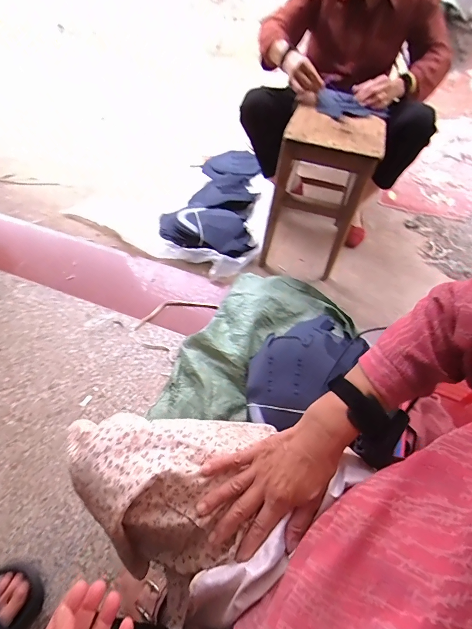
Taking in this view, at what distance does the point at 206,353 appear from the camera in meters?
0.871

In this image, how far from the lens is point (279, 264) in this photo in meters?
1.181

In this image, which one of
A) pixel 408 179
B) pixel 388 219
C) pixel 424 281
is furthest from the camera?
pixel 408 179

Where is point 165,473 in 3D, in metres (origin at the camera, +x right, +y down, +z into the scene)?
(-0.080, 0.180, 0.378)

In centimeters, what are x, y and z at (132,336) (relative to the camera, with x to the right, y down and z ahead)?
(-29.8, 6.5, 96.0)

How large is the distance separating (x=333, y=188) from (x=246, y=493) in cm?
138.0

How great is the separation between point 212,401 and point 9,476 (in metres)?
0.499

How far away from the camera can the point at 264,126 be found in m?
1.113

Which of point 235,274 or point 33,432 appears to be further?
point 235,274

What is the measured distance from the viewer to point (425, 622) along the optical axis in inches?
7.08

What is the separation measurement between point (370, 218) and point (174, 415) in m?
1.131

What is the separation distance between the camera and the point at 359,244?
1.271 metres

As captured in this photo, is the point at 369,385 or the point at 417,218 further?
the point at 417,218

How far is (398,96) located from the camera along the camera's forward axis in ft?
3.549

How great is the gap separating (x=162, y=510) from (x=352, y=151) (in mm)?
843

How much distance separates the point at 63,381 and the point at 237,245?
0.665 m

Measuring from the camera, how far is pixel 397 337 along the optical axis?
0.365 meters

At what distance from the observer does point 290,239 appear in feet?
4.221

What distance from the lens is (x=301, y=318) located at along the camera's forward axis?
100.4 cm

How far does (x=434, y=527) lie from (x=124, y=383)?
793 millimetres

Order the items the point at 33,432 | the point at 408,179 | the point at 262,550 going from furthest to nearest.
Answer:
the point at 408,179 > the point at 33,432 > the point at 262,550

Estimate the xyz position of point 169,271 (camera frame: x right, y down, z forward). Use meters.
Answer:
(-0.217, -0.141, 1.091)

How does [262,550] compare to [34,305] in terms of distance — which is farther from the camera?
[34,305]
